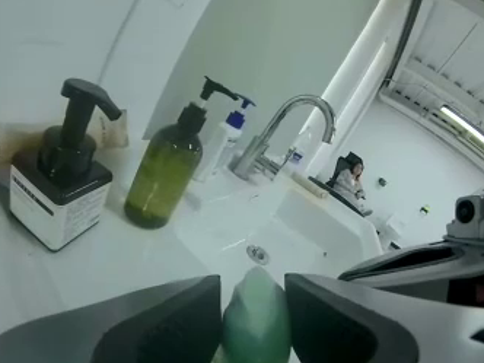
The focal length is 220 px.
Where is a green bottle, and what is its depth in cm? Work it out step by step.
Location: (175, 149)
Edge pixels: (151, 138), (197, 165)
Size in the image = √((197 - 151)² + (165 - 138)²) = 53 px
Actual size ≈ 5.6 cm
Distance from the camera = focal length · actual size / size in the image = 220 · 5.6 / 53 = 23.2 cm
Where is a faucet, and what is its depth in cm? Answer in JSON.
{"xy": [252, 159], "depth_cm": 52.2}
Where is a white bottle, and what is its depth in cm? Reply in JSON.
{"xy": [220, 146], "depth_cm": 36.4}
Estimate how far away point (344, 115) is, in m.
2.604
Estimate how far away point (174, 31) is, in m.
0.247
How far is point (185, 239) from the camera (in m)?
0.267
